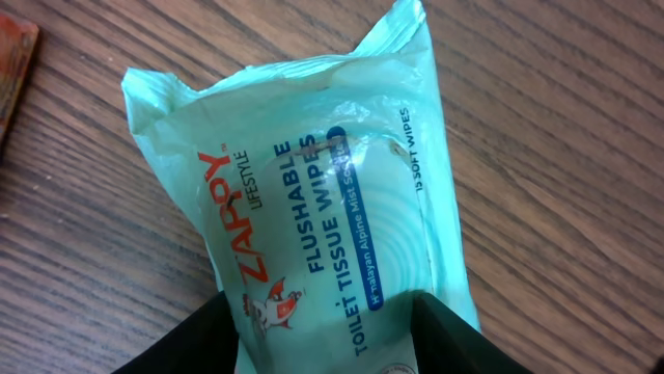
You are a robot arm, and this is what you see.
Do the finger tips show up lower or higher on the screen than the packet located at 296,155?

lower

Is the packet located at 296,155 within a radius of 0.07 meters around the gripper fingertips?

yes

